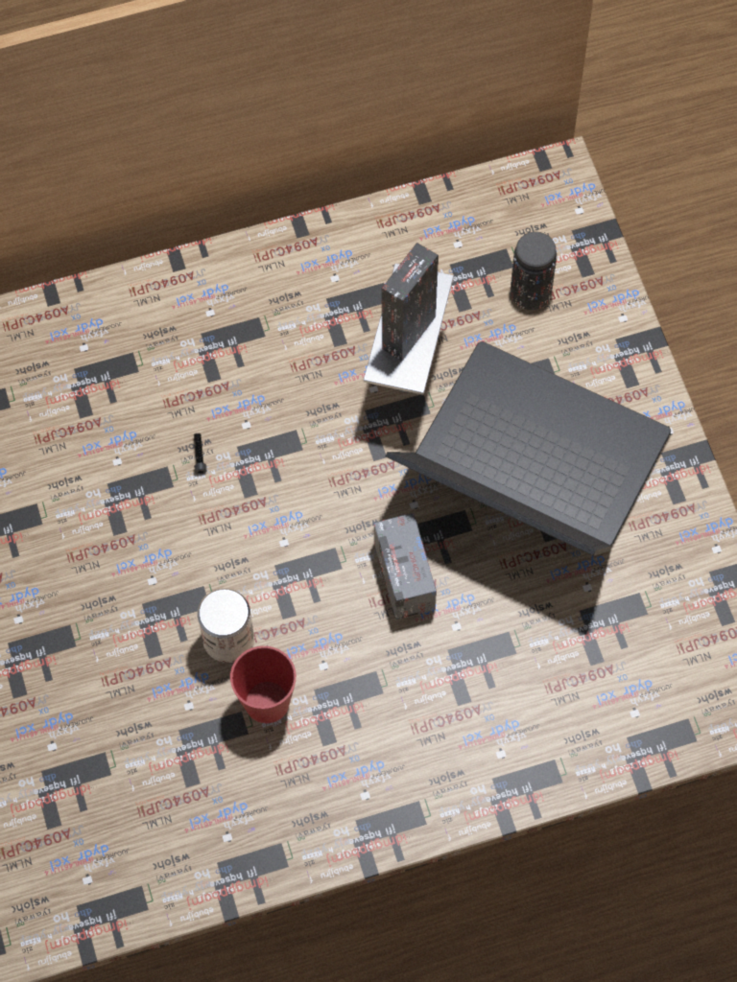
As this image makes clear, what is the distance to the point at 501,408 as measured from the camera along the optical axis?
10.844 ft

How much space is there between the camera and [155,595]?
3.20 m

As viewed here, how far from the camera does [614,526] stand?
3.23 meters

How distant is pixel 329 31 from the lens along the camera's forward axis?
3136 mm

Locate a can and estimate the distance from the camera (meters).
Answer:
(225,624), 3.068 meters

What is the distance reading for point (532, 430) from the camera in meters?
3.29

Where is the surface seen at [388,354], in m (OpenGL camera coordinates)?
(0.028, 0.196, -3.184)

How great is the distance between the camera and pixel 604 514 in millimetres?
3235

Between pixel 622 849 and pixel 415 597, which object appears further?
pixel 622 849

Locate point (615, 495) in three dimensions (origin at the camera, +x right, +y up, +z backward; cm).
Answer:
(36.1, -0.6, -324.7)

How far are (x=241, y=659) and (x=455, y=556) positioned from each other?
1.219 ft

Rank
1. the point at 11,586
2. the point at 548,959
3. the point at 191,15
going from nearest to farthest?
1. the point at 191,15
2. the point at 11,586
3. the point at 548,959

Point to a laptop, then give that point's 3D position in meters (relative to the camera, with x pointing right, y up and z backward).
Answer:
[539,449], at (0.253, 0.062, -3.279)

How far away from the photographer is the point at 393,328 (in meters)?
3.10

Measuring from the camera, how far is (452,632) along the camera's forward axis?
3177mm

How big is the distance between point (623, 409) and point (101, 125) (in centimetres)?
87.0

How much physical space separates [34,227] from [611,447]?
93.0 centimetres

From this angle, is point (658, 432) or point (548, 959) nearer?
point (658, 432)

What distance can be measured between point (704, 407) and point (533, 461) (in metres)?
0.91
